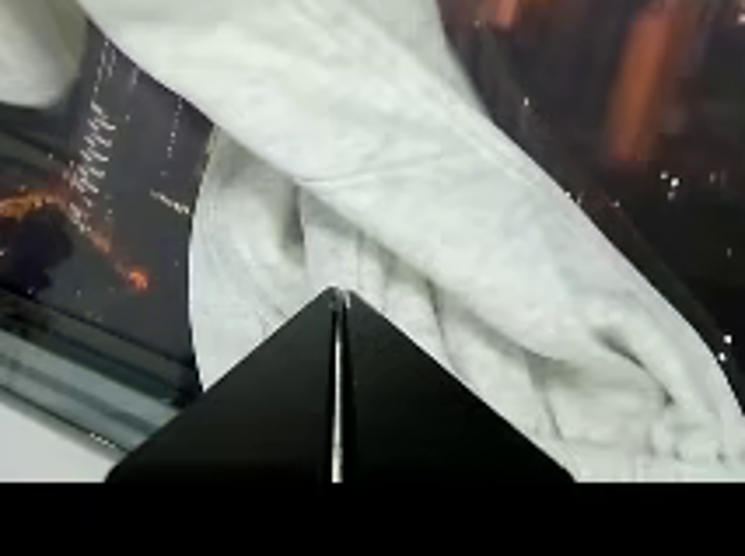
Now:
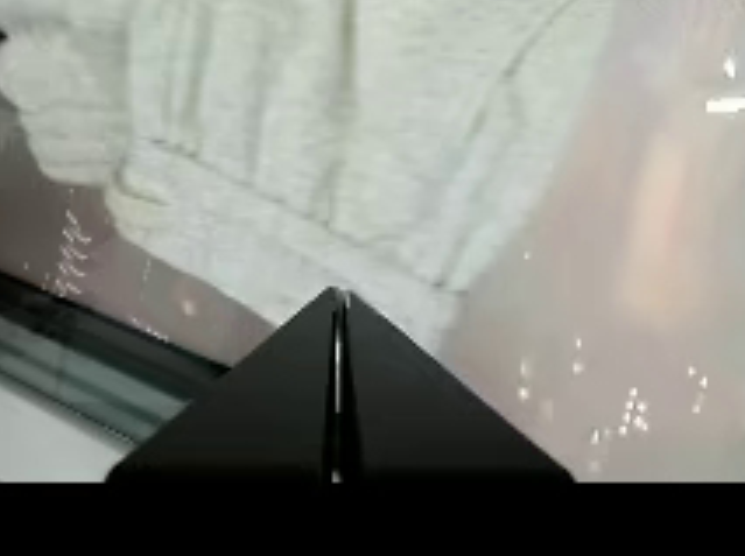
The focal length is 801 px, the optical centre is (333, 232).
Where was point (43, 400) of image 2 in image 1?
[14, 400]
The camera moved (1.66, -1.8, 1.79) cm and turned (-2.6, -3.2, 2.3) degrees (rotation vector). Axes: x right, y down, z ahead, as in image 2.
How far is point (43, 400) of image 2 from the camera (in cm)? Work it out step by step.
Match in image 1: (14, 400)
Lens distortion: small
Corrected for the turn = (14, 400) rotated by (2.6, 3.2, -2.3) degrees = (73, 371)
Shift in x = 73 - 43 = 30 px
Pixels from centre = 73 - 333 = -260 px
Depth = (focal length * move right - pixels from centre * move ahead) / shift = (801 * 1.66 - (-260) * 1.79) / 30 = (1329.66 - (-465.4)) / 30 = 1795.06 / 30 = 59.8 cm
